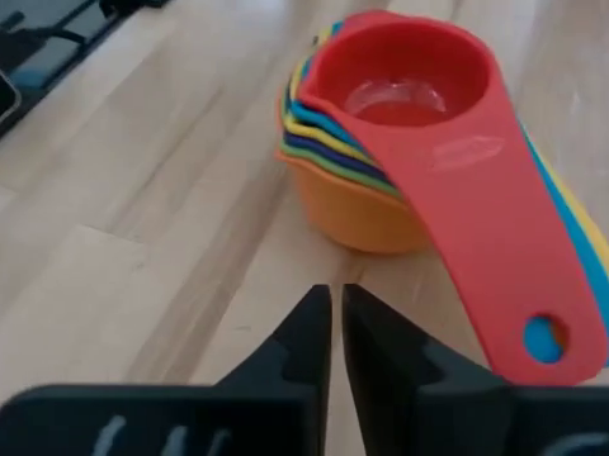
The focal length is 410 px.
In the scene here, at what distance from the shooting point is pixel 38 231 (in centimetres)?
20.1

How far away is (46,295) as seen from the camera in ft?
0.588

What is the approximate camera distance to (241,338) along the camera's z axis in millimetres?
160

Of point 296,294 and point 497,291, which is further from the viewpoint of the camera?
point 296,294

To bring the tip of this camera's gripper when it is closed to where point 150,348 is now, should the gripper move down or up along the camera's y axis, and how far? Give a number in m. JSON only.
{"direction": "down", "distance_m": 0.028}

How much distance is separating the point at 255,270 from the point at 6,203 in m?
0.147

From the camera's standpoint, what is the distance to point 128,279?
0.180 meters

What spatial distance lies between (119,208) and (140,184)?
0.017 m

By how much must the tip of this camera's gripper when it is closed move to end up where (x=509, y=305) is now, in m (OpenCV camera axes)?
(0.044, 0.000, -0.004)

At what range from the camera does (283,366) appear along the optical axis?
0.063m

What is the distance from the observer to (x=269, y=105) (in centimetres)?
23.7

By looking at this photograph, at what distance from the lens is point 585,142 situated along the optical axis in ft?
0.655

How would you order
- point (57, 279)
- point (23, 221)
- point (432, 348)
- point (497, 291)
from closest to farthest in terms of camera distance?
point (432, 348) → point (497, 291) → point (57, 279) → point (23, 221)

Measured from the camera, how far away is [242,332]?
0.161m

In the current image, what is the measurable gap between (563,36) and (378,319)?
9.90 inches

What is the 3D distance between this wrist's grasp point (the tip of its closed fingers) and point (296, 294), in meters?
0.060

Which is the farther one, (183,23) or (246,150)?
(183,23)

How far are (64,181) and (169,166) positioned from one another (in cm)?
5.9

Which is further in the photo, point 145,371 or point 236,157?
point 236,157

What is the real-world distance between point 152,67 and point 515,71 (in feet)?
0.731

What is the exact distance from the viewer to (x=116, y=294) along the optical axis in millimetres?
176

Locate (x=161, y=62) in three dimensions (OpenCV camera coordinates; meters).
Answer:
(-0.096, -0.111, 0.274)

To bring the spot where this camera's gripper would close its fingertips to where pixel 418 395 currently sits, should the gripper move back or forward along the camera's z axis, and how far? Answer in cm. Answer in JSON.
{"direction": "back", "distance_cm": 5.3}

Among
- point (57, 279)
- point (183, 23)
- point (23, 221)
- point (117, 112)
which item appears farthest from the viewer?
point (183, 23)

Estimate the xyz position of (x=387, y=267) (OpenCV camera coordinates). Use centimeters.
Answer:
(3.4, 1.7, 17.1)

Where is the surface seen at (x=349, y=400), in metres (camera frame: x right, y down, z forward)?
(0.016, 0.060, 0.143)

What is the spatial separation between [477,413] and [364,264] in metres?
0.132
